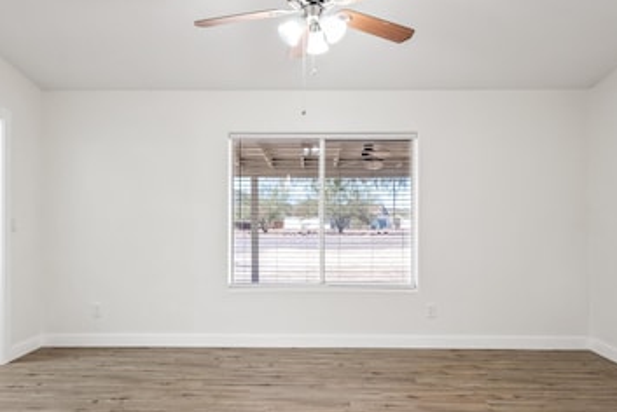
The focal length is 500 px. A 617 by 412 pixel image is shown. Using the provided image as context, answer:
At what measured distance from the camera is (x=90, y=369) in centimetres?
385

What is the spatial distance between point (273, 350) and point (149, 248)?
145 cm

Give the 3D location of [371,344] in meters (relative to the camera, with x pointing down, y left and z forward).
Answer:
(1.26, -0.57, 4.51)

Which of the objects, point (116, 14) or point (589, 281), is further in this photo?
point (589, 281)

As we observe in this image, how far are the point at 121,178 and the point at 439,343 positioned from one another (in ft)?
10.7

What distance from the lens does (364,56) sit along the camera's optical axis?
4.01m

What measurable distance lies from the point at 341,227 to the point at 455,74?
167 cm

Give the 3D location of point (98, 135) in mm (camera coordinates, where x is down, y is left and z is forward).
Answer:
(-644, 1919, 4567)

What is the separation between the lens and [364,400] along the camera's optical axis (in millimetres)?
3191

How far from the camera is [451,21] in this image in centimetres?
351

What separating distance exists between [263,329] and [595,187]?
3210 millimetres

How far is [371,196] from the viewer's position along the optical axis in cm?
467

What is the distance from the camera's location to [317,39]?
247cm

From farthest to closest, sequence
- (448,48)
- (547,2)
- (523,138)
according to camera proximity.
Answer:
(523,138), (448,48), (547,2)

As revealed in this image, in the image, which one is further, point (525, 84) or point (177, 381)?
point (525, 84)

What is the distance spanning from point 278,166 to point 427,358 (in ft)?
7.03

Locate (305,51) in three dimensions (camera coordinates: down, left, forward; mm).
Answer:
(-840, 20, 2733)

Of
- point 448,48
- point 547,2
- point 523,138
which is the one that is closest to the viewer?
point 547,2

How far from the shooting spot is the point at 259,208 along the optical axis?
4.65 metres

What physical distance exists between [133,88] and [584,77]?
396 cm

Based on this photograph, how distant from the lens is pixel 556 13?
11.1 ft

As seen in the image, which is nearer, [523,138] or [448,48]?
[448,48]

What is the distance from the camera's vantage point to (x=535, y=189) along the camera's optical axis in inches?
178
